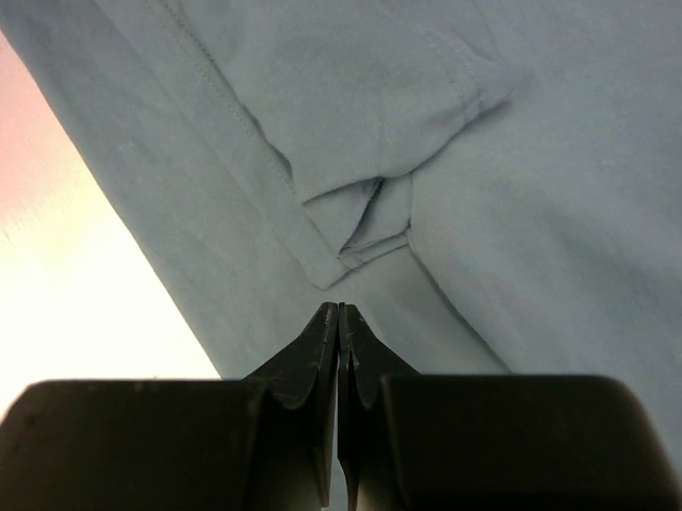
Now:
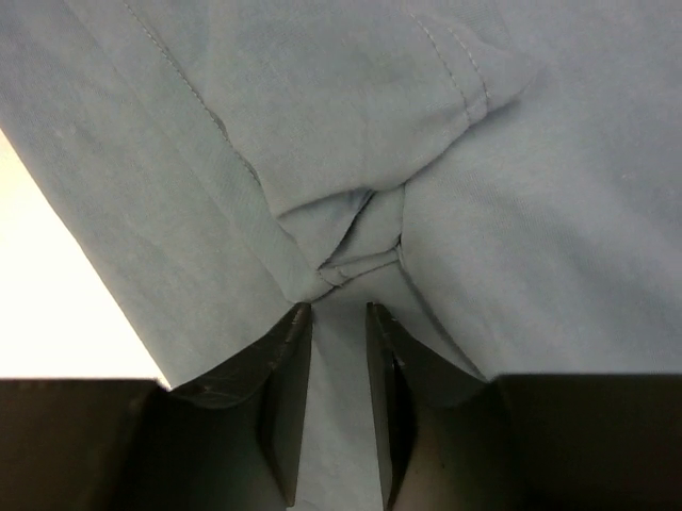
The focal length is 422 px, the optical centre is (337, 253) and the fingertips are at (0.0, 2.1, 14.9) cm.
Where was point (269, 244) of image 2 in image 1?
[295, 232]
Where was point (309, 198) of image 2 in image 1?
[332, 186]
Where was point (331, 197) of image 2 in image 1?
[350, 185]
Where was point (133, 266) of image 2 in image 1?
[180, 257]
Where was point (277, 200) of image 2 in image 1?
[304, 187]
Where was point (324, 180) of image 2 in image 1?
[346, 170]
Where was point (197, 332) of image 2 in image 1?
[234, 314]
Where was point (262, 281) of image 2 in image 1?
[289, 267]
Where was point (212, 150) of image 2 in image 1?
[246, 155]
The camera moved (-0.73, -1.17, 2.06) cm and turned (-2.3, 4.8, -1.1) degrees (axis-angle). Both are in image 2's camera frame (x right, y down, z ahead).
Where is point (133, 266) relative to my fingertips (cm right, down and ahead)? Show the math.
Match in image 1: (180, 257)
Lens distortion: small
Corrected for the turn = (180, 257) rotated by (2.3, -4.8, 1.1) degrees = (138, 236)
Parallax in y = 236 - 266 = -30 px
Pixels from centre = 236 - 253 = -17 px
Depth = (focal length · move down - pixels from centre · move ahead) / parallax = (422 · (-1.17) - (-17) · 2.06) / (-30) = (-493.74 - (-35.02)) / (-30) = -458.72 / (-30) = 15.3 cm
Right of the camera = (x - centre x) · depth / focal length = (133 - 337) · 15.3 / 422 = -7.4 cm
Down from the camera = (y - centre y) · depth / focal length = (266 - 253) · 15.3 / 422 = 0.5 cm
Offset = (right, down, depth) - fingertips = (-7.4, 0.5, 15.3) - (0.0, 2.1, 14.9) = (-7.4, -1.6, 0.4) cm
If I closed now, would that point be between the fingertips? no
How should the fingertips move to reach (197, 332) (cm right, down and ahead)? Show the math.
Match in image 1: (234, 314)
Lens distortion: small
Corrected for the turn = (234, 314) rotated by (2.3, -4.8, 1.1) degrees = (195, 296)
Parallax in y = 296 - 332 = -36 px
Pixels from centre = 296 - 253 = 43 px
Depth = (focal length · move down - pixels from centre · move ahead) / parallax = (422 · (-1.17) - 43 · 2.06) / (-36) = (-493.74 - 88.58) / (-36) = -582.32 / (-36) = 16.2 cm
Right of the camera = (x - centre x) · depth / focal length = (197 - 337) · 16.2 / 422 = -5.4 cm
Down from the camera = (y - centre y) · depth / focal length = (332 - 253) · 16.2 / 422 = 3.0 cm
Offset = (right, down, depth) - fingertips = (-5.4, 3.0, 16.2) - (0.0, 2.1, 14.9) = (-5.4, 0.9, 1.3) cm
If I closed now, would that point be between the fingertips? no
